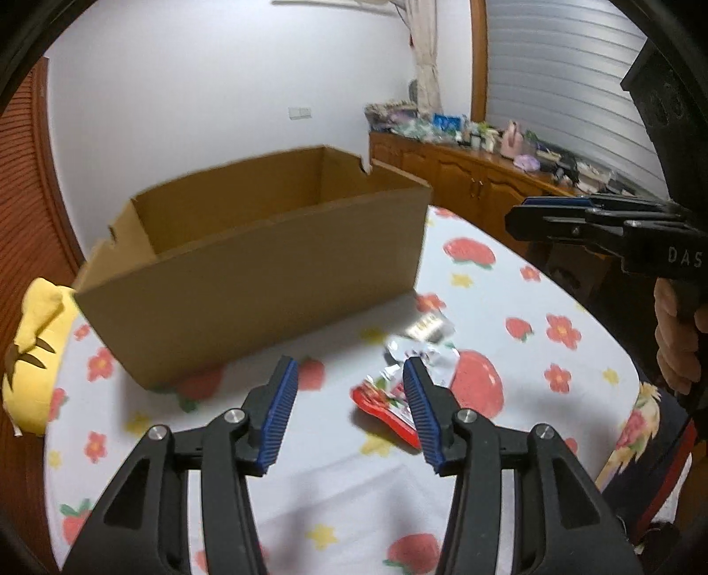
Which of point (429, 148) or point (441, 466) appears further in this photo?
point (429, 148)

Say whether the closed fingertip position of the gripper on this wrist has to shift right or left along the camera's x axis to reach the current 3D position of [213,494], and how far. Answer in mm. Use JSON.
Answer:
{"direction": "left", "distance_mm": 32}

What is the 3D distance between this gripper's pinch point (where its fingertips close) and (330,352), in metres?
0.11

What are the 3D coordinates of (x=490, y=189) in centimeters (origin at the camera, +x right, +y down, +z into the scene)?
(72.4, -54.9, 121.7)

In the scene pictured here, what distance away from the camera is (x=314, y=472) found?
0.516 feet

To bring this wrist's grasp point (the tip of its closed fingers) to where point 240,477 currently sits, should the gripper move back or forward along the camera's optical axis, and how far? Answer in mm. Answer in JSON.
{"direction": "back", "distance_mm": 76}

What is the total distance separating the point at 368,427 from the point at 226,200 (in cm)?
34.2

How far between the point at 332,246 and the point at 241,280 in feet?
0.24

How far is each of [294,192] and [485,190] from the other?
4.045 feet

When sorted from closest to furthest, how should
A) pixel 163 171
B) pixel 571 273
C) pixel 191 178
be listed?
pixel 191 178
pixel 571 273
pixel 163 171

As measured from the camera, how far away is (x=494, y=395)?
198 millimetres

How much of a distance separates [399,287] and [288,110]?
195.1cm

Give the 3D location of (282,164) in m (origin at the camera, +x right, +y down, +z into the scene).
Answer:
(-0.101, -0.189, 0.357)

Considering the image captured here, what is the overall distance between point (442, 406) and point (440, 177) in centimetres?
170.5

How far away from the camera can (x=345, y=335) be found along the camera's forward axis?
0.830ft

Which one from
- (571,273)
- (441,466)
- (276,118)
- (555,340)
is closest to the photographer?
(441,466)

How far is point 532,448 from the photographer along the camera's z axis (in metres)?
0.06

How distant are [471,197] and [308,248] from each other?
1452 mm

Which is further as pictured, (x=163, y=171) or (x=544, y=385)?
(x=163, y=171)

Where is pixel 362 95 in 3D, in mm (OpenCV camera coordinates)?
(87, -1597, 1759)

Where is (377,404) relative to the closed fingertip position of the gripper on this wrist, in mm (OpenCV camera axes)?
(18, 44, 51)

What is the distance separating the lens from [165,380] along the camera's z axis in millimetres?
196

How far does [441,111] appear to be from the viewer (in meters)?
1.66

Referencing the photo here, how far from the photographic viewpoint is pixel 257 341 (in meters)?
0.23

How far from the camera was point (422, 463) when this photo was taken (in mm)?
161

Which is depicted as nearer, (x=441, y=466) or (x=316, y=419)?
(x=441, y=466)

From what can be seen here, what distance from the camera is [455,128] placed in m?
1.55
